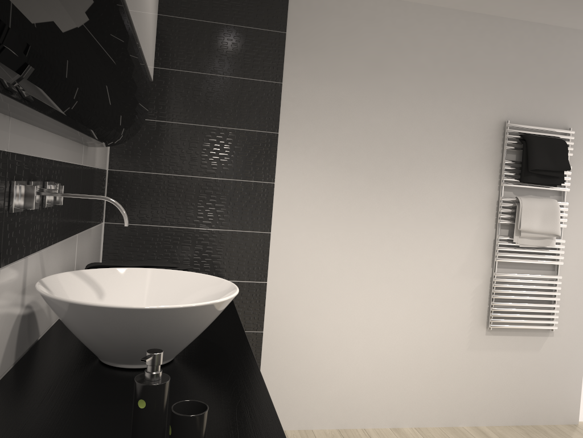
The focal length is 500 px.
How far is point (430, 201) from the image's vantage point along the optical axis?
3.03m

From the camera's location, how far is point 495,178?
10.2ft

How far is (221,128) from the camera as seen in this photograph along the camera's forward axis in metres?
2.76

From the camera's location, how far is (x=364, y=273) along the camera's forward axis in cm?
296

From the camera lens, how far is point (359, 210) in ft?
9.65

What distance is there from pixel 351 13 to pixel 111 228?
5.87 feet

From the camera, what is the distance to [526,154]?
10.0 ft

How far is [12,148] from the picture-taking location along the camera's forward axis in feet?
4.00

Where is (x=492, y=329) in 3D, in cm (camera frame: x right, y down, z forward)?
(125, 79, 314)

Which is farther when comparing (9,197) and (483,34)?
(483,34)

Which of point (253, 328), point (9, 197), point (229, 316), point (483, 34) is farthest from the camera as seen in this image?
point (483, 34)

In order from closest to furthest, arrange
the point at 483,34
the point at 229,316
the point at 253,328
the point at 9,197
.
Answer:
the point at 9,197 < the point at 229,316 < the point at 253,328 < the point at 483,34

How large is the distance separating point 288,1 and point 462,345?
228 centimetres

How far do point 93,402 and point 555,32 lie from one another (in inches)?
129

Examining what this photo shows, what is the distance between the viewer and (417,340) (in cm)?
304

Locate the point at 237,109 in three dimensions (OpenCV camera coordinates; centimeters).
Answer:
(-30, -51, 278)

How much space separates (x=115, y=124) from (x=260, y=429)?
1.05 m

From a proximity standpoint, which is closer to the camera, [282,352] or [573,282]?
[282,352]

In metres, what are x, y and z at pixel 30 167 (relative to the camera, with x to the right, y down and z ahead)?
(-0.71, -0.09, 1.37)

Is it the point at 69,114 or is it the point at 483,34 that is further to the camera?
the point at 483,34

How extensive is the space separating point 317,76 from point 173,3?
0.87m

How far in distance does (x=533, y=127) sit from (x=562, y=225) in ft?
2.11

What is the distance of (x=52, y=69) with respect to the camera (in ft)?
2.82
